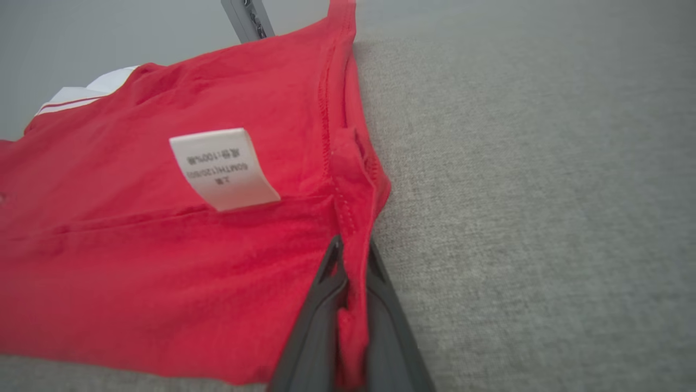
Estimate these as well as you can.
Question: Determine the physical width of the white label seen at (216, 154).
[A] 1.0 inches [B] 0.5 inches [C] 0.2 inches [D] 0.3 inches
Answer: [A] 1.0 inches

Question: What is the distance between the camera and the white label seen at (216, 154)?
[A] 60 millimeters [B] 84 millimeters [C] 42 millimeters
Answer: [B] 84 millimeters

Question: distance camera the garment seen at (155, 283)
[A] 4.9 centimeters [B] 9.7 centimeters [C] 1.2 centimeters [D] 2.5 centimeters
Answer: [B] 9.7 centimeters

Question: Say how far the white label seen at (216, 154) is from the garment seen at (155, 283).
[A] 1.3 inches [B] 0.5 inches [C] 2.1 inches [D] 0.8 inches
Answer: [C] 2.1 inches

